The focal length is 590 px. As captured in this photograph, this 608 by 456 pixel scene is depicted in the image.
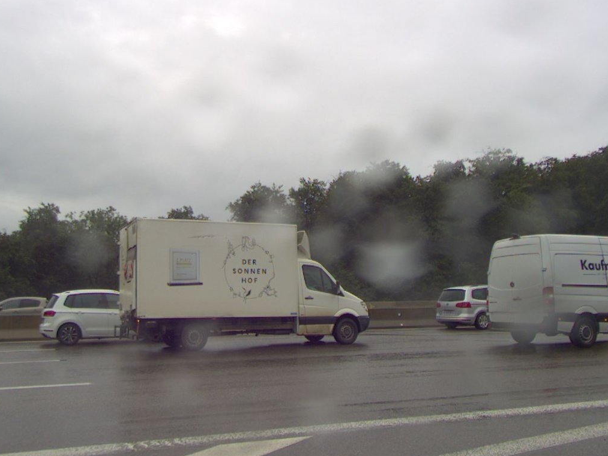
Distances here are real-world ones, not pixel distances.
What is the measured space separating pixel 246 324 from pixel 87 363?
501cm

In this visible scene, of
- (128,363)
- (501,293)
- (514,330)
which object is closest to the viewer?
(128,363)

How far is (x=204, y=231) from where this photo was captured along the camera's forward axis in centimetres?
1444

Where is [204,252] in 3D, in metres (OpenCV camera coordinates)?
(-2.48, 0.58, 14.36)

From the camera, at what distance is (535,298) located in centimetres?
1449

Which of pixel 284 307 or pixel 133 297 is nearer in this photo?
pixel 133 297

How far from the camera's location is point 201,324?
49.8 feet

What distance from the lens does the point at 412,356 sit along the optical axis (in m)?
10.9

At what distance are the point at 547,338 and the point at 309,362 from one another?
18.4 ft

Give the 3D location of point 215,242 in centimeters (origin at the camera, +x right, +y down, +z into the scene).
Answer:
(-223, 33, 1455)

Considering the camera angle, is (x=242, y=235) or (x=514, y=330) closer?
(x=242, y=235)

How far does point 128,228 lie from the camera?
44.3ft

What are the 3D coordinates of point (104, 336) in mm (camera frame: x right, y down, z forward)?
(-5892, 3071, 16724)

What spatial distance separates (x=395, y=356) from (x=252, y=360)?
5.32 meters

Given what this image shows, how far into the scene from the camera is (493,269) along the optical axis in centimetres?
1548

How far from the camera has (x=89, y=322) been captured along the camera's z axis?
16.5 m

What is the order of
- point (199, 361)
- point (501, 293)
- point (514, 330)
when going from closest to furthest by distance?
point (199, 361) < point (501, 293) < point (514, 330)

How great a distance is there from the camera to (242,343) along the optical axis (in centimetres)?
1518

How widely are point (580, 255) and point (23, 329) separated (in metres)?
16.2

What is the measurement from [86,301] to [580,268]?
13.0 meters

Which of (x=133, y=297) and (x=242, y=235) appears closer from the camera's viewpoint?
(x=133, y=297)

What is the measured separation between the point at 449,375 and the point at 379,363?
4.79ft

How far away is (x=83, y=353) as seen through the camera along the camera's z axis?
16.3m
